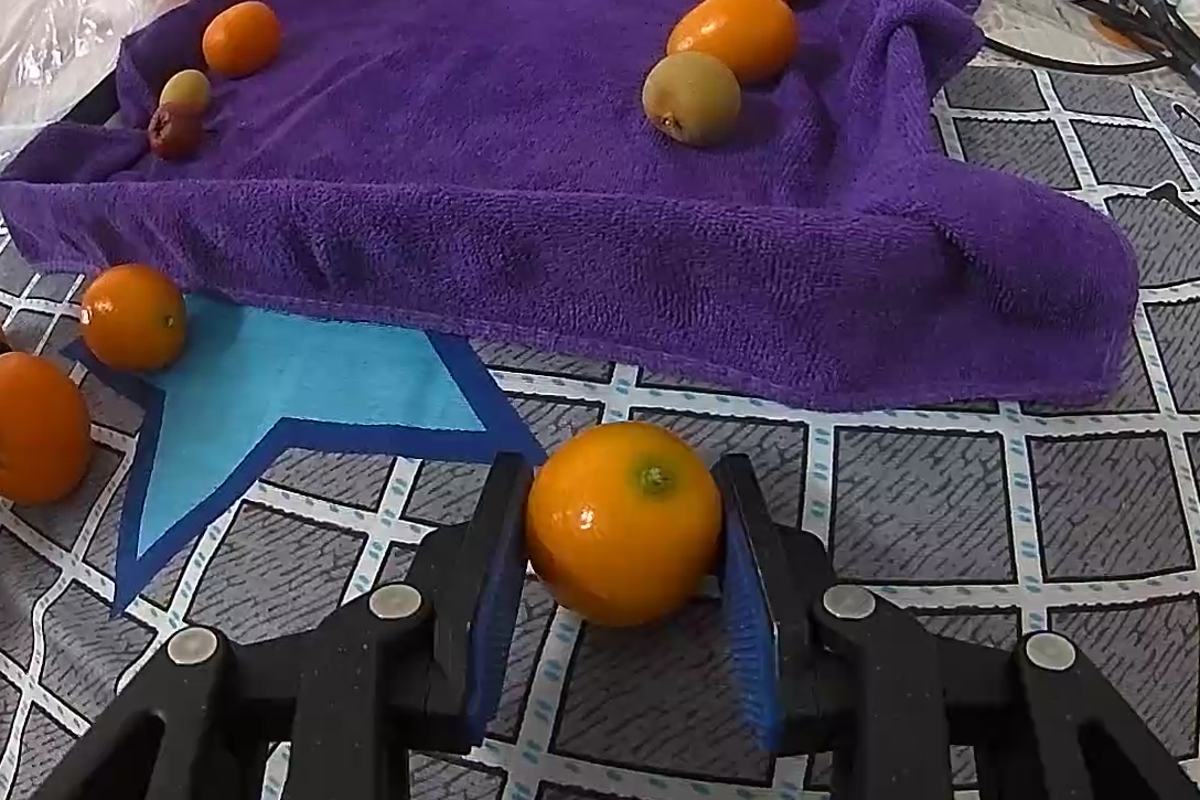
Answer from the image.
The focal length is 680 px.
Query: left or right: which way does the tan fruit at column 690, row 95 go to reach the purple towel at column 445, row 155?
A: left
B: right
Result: A
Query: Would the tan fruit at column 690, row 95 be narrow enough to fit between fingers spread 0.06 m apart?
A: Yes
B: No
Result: A
